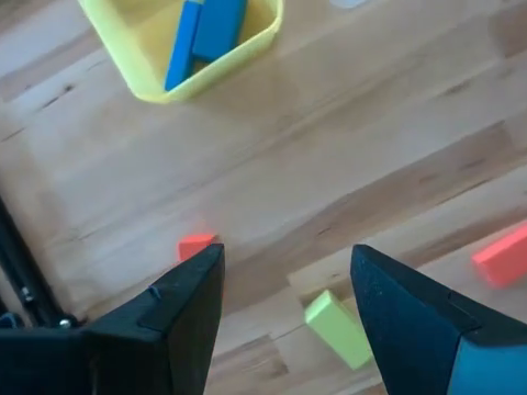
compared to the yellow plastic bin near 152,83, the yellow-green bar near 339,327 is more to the right in this shot.
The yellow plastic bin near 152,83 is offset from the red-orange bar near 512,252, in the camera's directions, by 12 in left, 6 in up and 1 in forward.
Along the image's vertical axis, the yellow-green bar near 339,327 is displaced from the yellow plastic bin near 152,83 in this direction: down.
